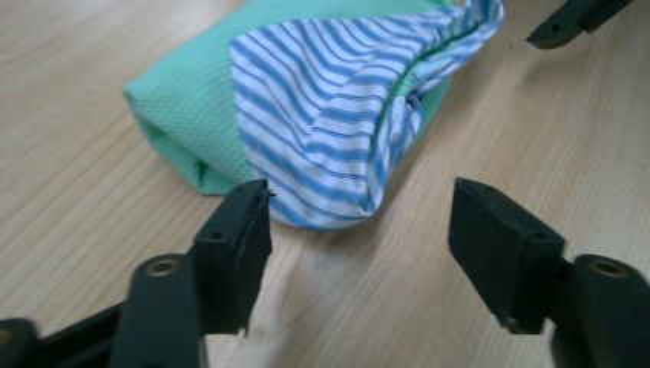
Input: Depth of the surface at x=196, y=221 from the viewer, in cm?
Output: It's about 14.9cm away.
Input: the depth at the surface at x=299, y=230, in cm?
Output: Maybe 14.6cm.
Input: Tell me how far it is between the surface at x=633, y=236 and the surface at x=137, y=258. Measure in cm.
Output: Approximately 21.1cm.
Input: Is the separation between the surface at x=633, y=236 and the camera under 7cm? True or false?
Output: False
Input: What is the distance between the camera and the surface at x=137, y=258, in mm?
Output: Roughly 142mm.
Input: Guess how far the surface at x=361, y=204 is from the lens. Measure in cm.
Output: 12.2cm, roughly.
